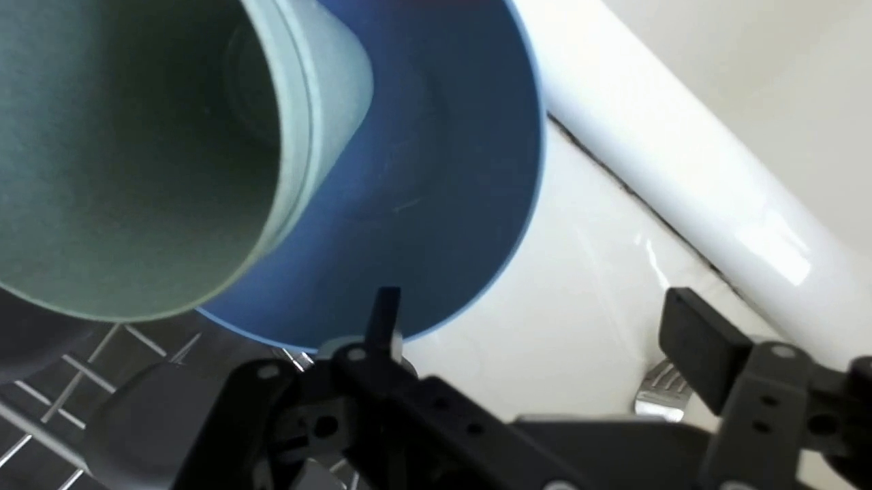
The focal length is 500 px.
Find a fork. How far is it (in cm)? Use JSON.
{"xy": [664, 387], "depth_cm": 26.4}
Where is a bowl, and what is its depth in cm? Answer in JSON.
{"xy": [449, 205], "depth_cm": 22.4}
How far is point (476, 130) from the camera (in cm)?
21.1
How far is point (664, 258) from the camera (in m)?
0.243
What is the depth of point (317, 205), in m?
0.250
